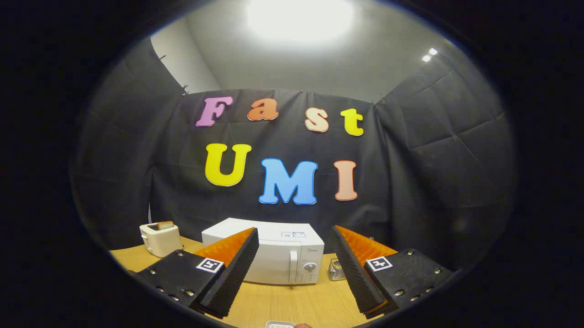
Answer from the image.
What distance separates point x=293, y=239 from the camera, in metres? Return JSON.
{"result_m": 0.426}

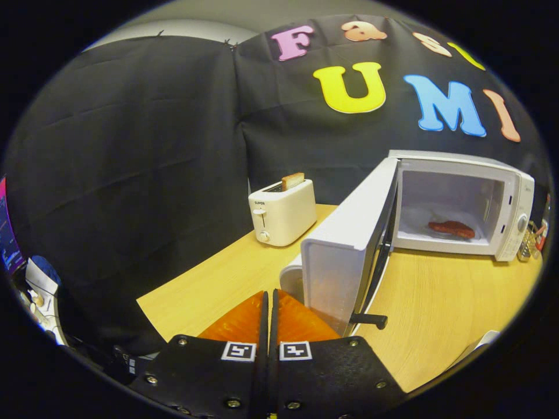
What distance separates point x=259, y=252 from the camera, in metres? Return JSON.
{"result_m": 0.489}

